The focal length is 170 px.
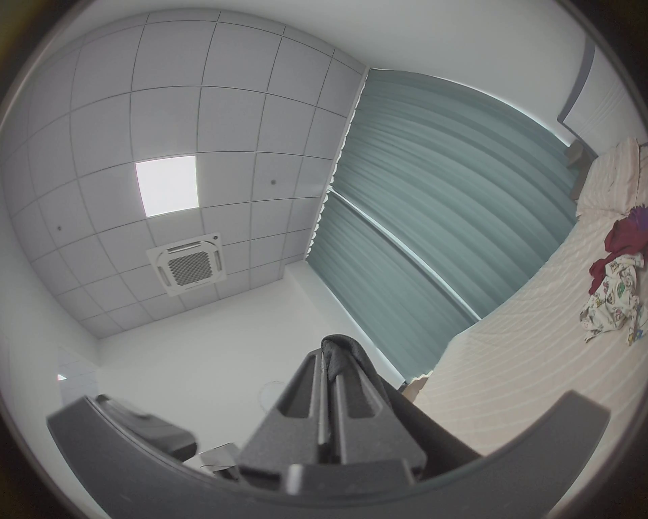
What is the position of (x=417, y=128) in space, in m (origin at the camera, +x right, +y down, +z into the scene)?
(0.973, -1.350, 1.400)

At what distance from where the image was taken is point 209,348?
2.23 metres

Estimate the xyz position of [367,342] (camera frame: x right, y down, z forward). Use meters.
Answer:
(0.707, 1.319, 2.601)

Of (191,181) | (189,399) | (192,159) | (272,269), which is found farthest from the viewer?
(272,269)

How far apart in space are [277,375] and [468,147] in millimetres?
3527

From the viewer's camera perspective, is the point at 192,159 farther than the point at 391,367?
No

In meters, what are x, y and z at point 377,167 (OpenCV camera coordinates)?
(0.653, -1.108, 1.907)

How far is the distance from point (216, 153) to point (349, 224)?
188.5 centimetres

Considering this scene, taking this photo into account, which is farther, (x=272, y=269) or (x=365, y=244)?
(x=272, y=269)

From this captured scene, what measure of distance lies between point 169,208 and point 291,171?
1490 millimetres

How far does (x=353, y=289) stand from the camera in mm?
2741

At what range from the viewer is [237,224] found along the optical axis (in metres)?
2.13

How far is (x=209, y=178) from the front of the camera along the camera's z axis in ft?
4.99

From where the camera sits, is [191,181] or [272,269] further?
[272,269]

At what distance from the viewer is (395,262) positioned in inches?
80.99

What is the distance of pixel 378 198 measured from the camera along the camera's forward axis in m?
2.02

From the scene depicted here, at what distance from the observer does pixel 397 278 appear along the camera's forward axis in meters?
2.08

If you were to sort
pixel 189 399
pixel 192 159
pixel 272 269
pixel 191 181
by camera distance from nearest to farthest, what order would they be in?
pixel 192 159 → pixel 191 181 → pixel 189 399 → pixel 272 269

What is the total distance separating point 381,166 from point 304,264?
2.31 meters

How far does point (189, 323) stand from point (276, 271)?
6.008ft

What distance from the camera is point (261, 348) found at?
2.47m

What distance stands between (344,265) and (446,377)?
6.747 feet
